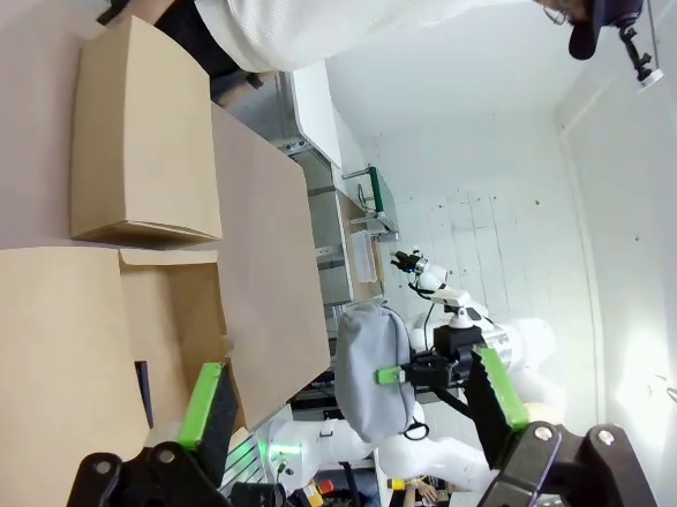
What's the distance to the open box located at (43, 357) from the camera position (cm)?
Answer: 24
Let me know the depth of the spot at pixel (373, 133). [cm]
Answer: 348
is the spot at pixel (138, 22) behind the spot at pixel (528, 275) depth-wise
Reply YES or NO.
Answer: NO
